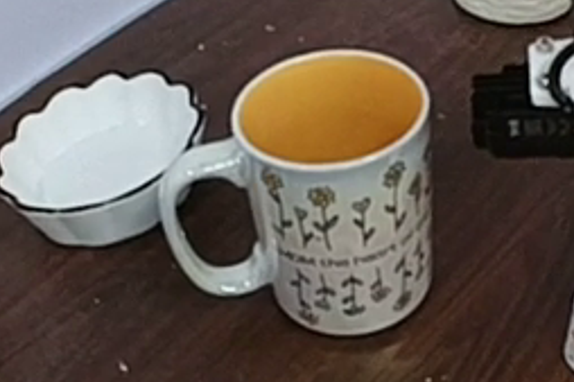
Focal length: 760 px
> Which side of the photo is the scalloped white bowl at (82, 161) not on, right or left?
right
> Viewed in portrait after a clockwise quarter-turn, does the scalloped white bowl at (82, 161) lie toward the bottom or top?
top
